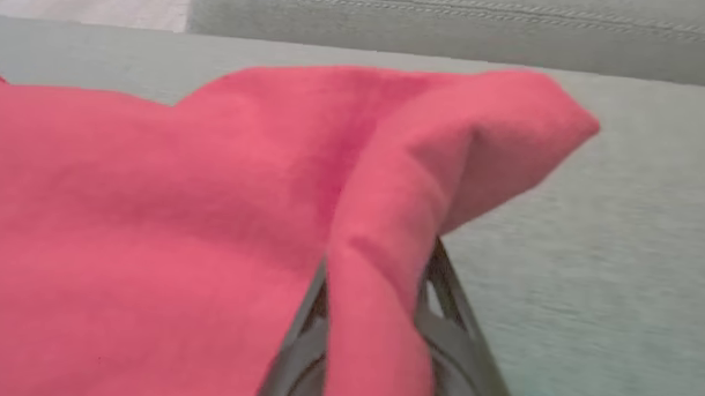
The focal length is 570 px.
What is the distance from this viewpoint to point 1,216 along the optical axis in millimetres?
123

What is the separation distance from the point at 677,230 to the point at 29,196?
19.4 centimetres

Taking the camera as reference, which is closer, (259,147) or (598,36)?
(259,147)

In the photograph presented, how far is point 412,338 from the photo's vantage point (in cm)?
7.2

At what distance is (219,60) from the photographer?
29.0 cm

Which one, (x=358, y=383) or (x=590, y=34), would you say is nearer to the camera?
(x=358, y=383)

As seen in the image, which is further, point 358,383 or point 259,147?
point 259,147

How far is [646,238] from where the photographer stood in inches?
7.37

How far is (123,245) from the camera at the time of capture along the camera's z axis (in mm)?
120

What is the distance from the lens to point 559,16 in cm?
40.1

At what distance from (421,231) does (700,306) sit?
0.127 m

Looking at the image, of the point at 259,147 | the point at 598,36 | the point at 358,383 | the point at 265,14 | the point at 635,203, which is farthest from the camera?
the point at 265,14

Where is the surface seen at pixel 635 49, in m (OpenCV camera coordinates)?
(0.200, -0.105, 0.393)

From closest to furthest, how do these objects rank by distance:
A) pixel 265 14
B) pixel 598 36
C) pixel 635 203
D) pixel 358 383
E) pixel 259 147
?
pixel 358 383 → pixel 259 147 → pixel 635 203 → pixel 598 36 → pixel 265 14

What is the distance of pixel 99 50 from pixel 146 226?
220 mm

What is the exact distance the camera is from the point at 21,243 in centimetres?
12.1

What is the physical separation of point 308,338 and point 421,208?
2.6 cm

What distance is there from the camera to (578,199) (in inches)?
7.98

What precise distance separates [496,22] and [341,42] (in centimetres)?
11.7

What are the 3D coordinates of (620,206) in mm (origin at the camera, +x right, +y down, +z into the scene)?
(96, 3, 200)

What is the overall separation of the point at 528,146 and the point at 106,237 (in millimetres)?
86

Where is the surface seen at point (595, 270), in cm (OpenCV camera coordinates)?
(7.7, 2.3, 17.6)

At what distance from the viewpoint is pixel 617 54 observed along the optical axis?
396mm
